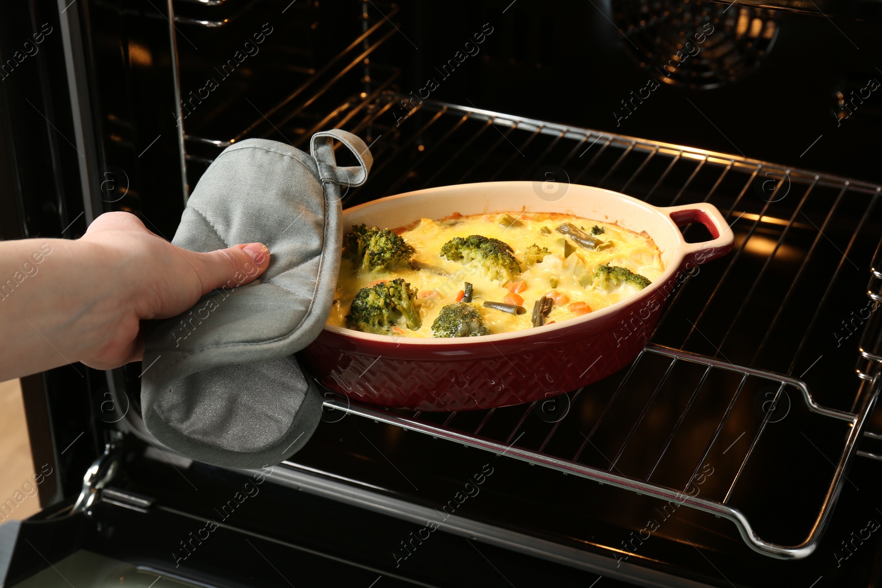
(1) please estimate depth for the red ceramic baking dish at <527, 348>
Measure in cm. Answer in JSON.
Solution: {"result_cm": 76.1}
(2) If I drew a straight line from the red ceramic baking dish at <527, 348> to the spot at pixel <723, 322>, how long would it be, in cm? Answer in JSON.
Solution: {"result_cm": 25.0}
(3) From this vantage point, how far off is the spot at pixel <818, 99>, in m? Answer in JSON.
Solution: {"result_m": 0.968}
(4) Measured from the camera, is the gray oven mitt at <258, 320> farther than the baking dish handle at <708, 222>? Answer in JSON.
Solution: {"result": false}
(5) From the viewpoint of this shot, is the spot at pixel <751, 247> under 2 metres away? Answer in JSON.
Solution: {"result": true}
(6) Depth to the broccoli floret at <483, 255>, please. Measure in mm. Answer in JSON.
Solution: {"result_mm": 849}
